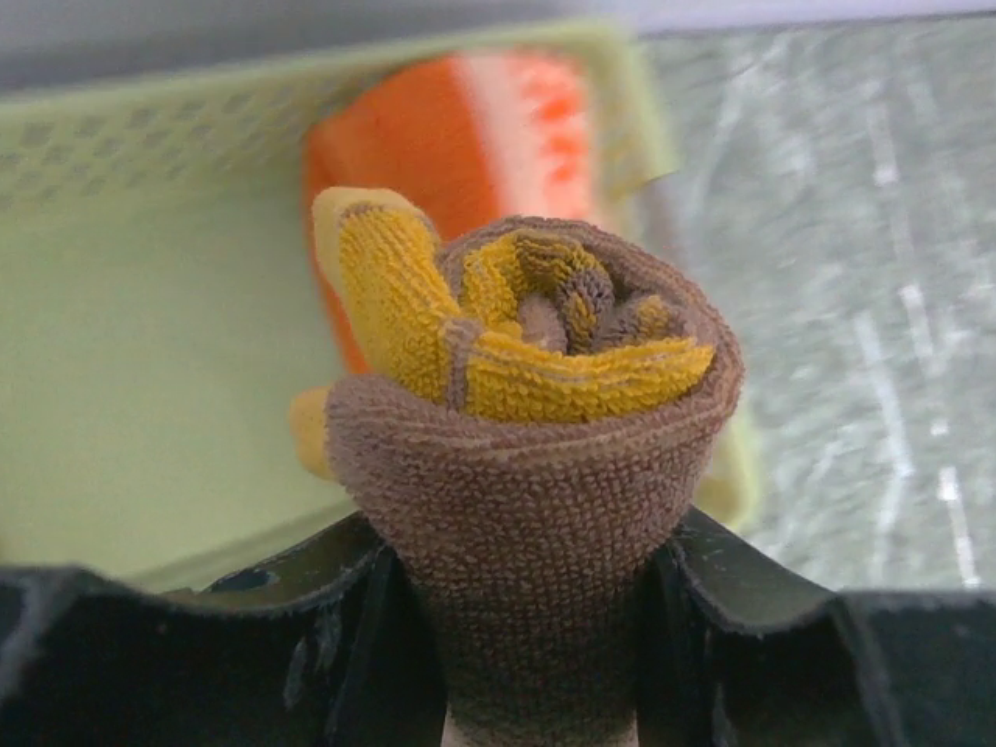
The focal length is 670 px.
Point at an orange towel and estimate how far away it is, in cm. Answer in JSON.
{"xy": [467, 133], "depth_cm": 22.3}
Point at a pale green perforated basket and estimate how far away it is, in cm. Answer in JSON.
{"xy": [123, 341], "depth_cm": 26.7}
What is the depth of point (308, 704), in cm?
5.9
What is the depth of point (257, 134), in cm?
24.4
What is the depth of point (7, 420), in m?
0.255
